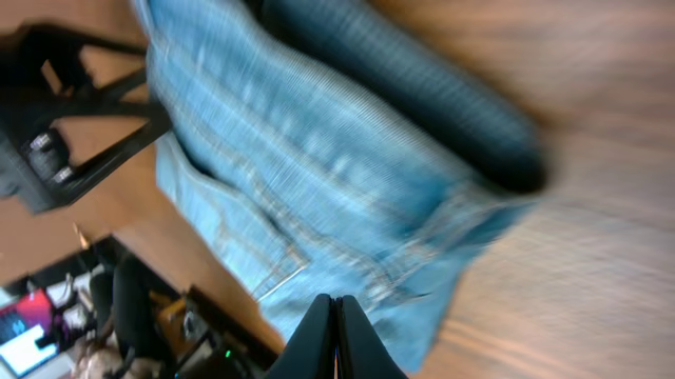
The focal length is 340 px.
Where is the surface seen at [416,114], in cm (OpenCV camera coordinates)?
(3.9, -3.5, 16.2)

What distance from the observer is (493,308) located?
185mm

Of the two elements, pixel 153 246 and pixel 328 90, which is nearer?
pixel 328 90

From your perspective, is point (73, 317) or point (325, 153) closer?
point (325, 153)

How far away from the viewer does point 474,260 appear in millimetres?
178

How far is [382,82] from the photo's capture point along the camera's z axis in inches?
6.52

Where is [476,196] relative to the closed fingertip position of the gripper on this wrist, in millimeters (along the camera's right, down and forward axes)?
(61, -31, 51)

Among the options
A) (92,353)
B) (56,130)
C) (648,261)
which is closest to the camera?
(648,261)

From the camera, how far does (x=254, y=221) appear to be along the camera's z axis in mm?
246

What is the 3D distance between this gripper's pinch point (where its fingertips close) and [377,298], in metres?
0.119

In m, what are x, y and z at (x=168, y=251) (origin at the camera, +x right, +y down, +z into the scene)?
(-0.268, 0.102, 0.549)

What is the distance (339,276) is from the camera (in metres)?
0.218

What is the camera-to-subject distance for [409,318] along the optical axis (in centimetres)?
20.8

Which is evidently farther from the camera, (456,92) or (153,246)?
(153,246)

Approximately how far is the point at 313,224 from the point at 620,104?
0.155m

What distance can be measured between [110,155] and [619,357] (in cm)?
27.9

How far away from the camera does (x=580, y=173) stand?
0.132 meters

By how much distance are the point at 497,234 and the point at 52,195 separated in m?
0.231

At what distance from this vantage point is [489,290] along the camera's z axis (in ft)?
0.596

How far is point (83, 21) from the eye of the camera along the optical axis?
1.272 ft

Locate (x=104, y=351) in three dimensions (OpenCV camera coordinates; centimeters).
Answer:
(-101.9, 72.5, 150.3)

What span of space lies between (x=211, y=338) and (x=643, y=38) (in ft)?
1.659

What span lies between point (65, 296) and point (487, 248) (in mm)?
2895

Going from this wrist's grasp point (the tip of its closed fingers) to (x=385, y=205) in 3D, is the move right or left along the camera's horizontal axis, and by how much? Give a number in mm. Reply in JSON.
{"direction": "right", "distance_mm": 26}

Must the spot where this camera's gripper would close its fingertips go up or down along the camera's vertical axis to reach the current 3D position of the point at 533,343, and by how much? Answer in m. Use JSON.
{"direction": "down", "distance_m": 0.047}

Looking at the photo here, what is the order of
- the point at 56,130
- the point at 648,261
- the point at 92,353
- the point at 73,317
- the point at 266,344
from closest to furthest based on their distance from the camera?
the point at 648,261
the point at 56,130
the point at 266,344
the point at 92,353
the point at 73,317

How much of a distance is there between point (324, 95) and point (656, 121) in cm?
12.8
